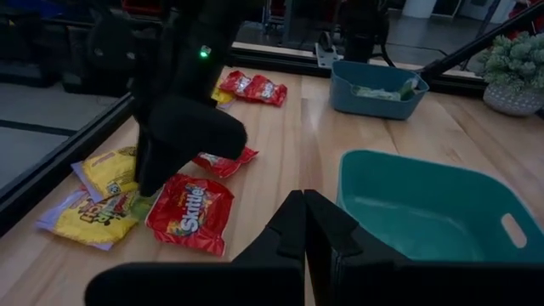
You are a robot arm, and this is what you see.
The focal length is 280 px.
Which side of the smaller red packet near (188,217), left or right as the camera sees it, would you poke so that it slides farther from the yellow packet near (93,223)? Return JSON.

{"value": "left"}

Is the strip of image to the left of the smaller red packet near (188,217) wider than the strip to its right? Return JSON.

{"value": "no"}

